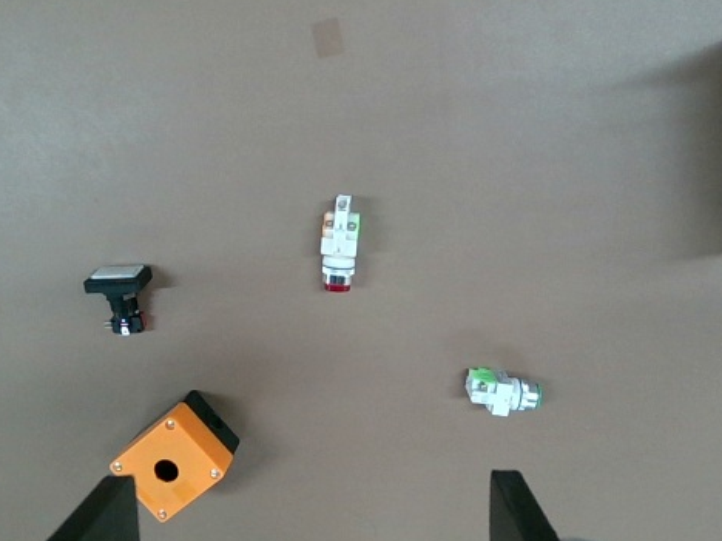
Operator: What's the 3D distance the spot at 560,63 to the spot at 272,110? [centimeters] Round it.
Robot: From the spot at 560,63 to the spot at 272,110 it is 25 cm.
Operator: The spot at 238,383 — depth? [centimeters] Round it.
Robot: From the lens, the spot at 238,383 is about 57 cm away.
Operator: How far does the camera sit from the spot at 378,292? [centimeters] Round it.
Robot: Seen from the camera, the spot at 378,292 lies at a depth of 54 cm.
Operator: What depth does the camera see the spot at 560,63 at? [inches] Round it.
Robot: The spot at 560,63 lies at roughly 20 in from the camera.
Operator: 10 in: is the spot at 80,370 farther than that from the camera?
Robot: Yep.
